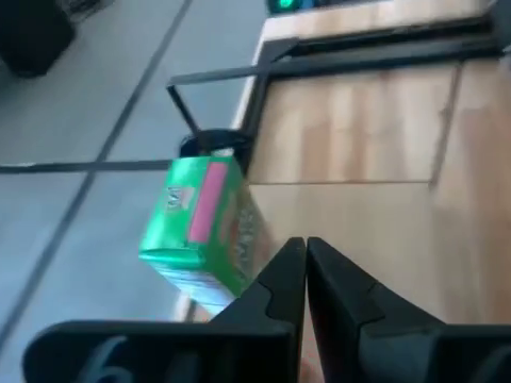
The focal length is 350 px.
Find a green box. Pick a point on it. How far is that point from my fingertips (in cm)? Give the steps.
Where the fingertips would meet: pixel (309, 254), depth: about 11.0 cm
Green box: pixel (204, 246), depth: about 18.2 cm
Forward = object depth - fingertip depth = 18.2 - 11.0 = 7.2 cm
Right of the fingertips: about -4.8 cm
Down from the fingertips: about 0.8 cm
Straight-line distance = sqrt(forward^2 + right^2 + down^2) = sqrt(7.2^2 + (-4.8)^2 + 0.8^2) = 8.7 cm
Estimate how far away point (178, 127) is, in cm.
192.5
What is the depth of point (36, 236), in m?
1.693
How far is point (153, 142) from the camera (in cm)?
190.3
